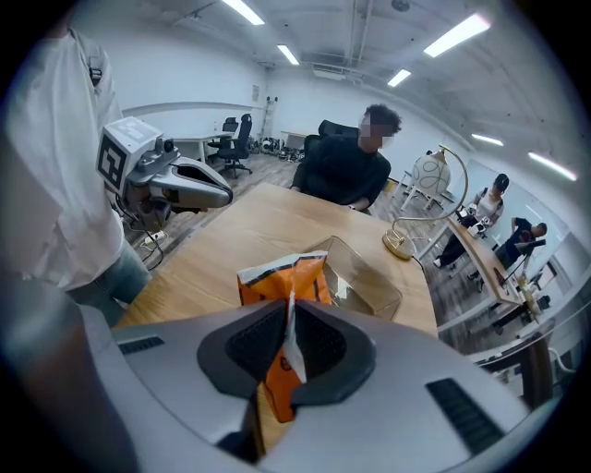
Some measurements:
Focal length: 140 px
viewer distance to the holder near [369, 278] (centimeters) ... 28.9
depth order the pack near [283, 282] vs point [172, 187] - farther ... point [172, 187]
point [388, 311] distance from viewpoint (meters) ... 0.231
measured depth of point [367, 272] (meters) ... 0.291
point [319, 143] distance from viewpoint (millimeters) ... 845
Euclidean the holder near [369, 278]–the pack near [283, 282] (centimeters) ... 26.4
